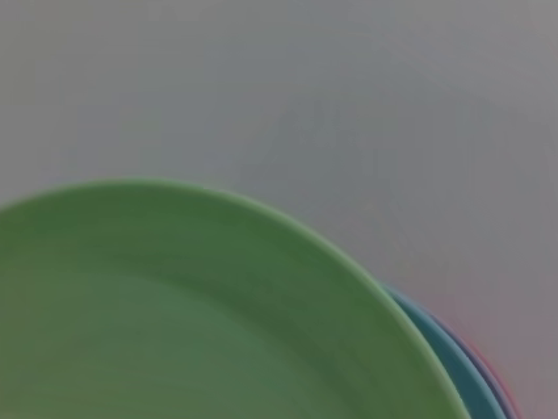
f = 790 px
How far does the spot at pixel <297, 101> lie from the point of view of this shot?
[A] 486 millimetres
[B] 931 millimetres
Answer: A
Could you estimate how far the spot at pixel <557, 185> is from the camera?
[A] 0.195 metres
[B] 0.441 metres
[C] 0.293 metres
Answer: B
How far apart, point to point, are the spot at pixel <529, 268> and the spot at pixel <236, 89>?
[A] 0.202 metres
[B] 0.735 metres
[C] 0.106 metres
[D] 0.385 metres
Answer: A
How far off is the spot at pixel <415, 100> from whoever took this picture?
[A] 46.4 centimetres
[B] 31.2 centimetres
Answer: A
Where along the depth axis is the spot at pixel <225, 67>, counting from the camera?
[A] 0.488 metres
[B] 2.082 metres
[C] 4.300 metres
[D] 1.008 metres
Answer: A
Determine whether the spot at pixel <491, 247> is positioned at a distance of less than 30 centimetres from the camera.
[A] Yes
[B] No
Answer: B
